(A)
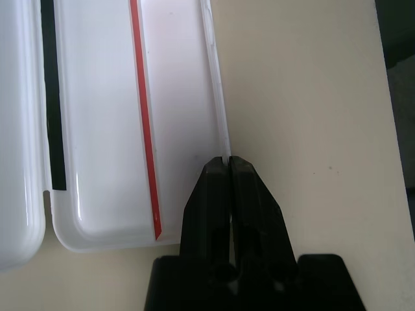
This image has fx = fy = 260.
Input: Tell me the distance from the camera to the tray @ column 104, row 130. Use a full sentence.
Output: Measured from the camera, the tray @ column 104, row 130 is 0.121 m away.
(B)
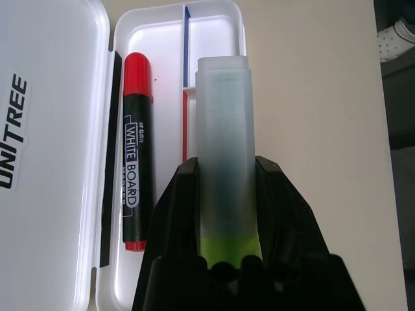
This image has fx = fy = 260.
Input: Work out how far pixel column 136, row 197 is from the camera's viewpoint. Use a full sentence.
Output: Pixel column 136, row 197 sits 0.144 m from the camera.
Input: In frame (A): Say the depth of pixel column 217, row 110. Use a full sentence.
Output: The scene depth at pixel column 217, row 110 is 0.125 m.
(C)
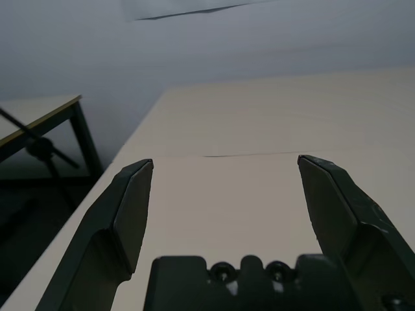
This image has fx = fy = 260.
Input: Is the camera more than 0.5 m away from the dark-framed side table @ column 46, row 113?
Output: yes
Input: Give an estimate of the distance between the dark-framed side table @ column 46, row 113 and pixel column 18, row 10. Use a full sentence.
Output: The straight-line distance between the dark-framed side table @ column 46, row 113 and pixel column 18, row 10 is 0.632 m.
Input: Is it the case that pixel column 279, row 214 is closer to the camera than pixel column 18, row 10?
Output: yes
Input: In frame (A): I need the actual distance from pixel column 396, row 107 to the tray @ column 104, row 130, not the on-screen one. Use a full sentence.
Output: The vector from pixel column 396, row 107 to the tray @ column 104, row 130 has a length of 0.861 m.
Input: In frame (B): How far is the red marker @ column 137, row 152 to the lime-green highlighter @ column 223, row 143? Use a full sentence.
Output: In the real scene, the red marker @ column 137, row 152 and the lime-green highlighter @ column 223, row 143 are separated by 0.062 m, point to point.
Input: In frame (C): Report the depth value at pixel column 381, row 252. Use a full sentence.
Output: The distance from the camera to pixel column 381, row 252 is 0.071 m.
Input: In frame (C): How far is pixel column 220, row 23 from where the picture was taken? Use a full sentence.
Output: The range from the camera to pixel column 220, row 23 is 1.013 m.
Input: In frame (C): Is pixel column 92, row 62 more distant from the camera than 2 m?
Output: no
